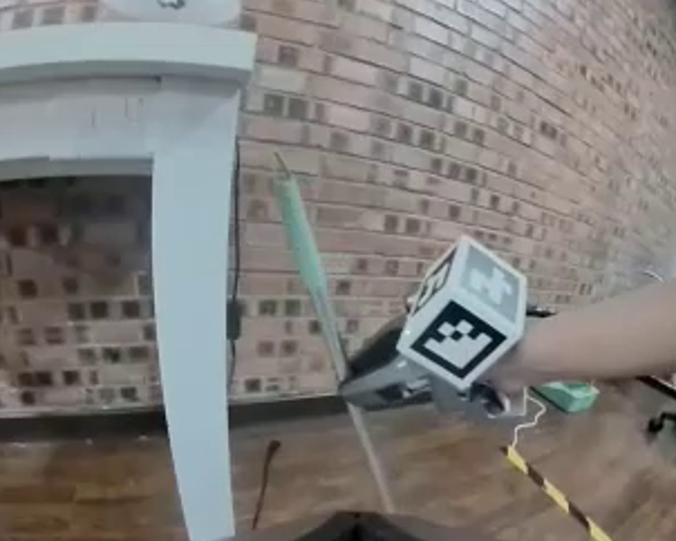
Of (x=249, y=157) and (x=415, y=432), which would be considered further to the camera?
(x=415, y=432)

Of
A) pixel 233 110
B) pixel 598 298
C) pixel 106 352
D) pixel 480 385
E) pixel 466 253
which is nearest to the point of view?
pixel 233 110

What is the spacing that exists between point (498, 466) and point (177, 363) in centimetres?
99.4

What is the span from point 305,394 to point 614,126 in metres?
1.66

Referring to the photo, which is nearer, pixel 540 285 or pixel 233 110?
pixel 233 110

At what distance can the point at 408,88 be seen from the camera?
86.8 cm

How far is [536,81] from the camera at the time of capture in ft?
3.30

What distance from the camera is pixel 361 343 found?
100.2cm

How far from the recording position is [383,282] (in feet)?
3.22

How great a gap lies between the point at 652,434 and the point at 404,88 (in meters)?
1.68

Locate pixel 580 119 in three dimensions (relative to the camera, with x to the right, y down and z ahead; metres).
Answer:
(0.904, -0.620, 1.116)

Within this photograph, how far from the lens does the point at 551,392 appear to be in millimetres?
1271

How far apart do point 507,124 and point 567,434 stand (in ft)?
3.69

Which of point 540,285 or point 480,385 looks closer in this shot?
point 480,385

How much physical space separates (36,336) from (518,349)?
3.203 feet

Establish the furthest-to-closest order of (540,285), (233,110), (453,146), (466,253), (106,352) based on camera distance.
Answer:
(540,285) > (453,146) > (106,352) > (466,253) > (233,110)

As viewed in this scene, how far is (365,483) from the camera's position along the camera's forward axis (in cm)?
74.4

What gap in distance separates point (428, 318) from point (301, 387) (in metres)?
0.82

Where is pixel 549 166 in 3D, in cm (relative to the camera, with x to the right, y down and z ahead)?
(74.6, -40.3, 110.9)

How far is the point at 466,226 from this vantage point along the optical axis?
103.9 centimetres

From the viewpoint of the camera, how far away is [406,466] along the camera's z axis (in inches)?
32.26

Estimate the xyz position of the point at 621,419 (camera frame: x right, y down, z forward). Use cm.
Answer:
(128.4, 60.9, 113.9)

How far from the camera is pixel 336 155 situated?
2.776 ft
